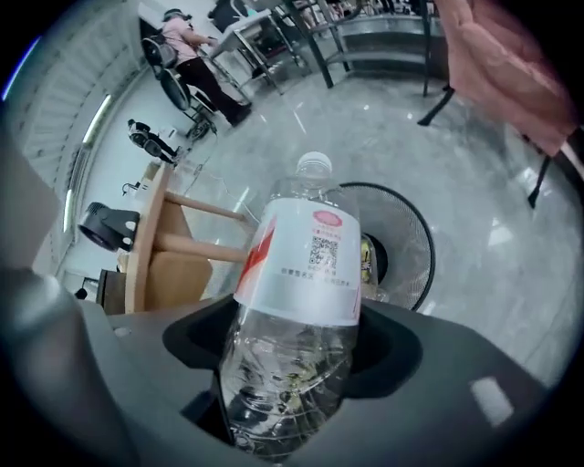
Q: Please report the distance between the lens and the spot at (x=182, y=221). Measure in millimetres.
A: The depth is 344 mm.
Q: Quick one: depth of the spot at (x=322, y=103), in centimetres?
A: That's 69.9 cm.
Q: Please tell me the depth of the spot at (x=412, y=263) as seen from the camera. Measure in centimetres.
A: Depth: 31.9 cm.
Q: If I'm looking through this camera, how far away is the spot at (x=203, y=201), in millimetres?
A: Roughly 1060 mm from the viewpoint.
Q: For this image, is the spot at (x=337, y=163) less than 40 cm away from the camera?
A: No
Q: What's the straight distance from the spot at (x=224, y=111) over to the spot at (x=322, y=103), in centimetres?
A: About 104.3 cm, straight-line.
